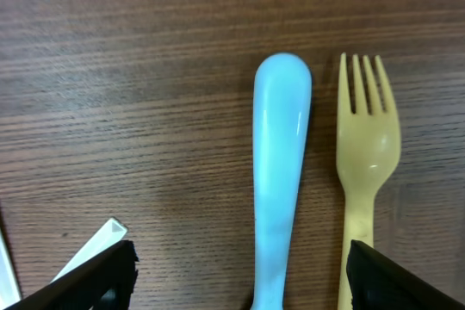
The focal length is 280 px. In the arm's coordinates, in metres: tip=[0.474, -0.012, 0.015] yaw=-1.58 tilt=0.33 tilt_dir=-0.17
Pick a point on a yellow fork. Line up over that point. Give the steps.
Yellow fork: at (368, 130)
Going straight down, the gripper lands at: (237, 225)
Offset right in the picture: about 0.052 m
Offset up in the picture: about 0.041 m
Picture right, in the arm's axes = (cos(yaw), sin(yaw)) = (cos(-1.58), sin(-1.58)) = (-0.009, -1.000)
Picture up, in the arm's axes = (-sin(yaw), cos(yaw)) = (1.000, -0.009)
Move = offset right * picture right + offset up * picture up = 0.052 * (-0.009, -1.000) + 0.041 * (1.000, -0.009) = (0.041, -0.052) m
New position = tip + move = (0.474, -0.012) + (0.041, -0.052) = (0.515, -0.064) m
Distance to move = sqrt(0.041^2 + (-0.052)^2) = 0.066 m
Lined up to begin with (within 0.02 m)? 0.066 >= 0.02, so no
